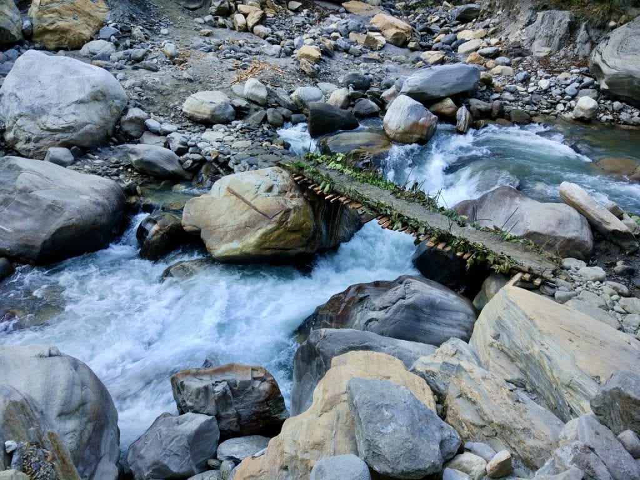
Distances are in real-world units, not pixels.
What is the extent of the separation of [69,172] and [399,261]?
19.6ft

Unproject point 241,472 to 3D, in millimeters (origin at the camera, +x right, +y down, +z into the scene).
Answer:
(-637, 1891, 4098)

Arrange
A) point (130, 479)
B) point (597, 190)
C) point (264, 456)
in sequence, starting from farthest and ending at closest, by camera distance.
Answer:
1. point (597, 190)
2. point (130, 479)
3. point (264, 456)

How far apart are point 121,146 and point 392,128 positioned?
19.7ft

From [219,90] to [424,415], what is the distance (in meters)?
10.7

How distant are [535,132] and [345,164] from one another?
20.4 feet

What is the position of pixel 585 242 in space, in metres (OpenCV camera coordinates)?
(3.99, 0.03, 7.57)

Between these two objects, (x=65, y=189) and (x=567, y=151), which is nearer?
(x=65, y=189)

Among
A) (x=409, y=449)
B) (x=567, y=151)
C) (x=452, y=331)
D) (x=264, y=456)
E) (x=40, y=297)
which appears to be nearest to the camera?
(x=409, y=449)

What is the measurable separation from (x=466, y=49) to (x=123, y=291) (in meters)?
13.7

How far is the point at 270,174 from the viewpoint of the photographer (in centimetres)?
856

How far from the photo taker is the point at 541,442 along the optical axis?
12.1 feet

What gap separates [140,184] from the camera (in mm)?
9812

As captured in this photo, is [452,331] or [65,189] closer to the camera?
[452,331]

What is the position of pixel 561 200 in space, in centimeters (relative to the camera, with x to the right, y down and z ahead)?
(460, -74, 961)

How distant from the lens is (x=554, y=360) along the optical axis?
455 centimetres

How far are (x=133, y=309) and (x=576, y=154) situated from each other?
404 inches

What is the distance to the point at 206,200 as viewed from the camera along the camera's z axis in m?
8.48

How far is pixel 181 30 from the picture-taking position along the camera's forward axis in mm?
15672

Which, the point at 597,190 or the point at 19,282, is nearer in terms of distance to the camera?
the point at 19,282

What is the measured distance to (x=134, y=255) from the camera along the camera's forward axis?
869 centimetres

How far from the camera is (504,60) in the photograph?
1552 centimetres

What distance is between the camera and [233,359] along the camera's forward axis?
22.3 ft
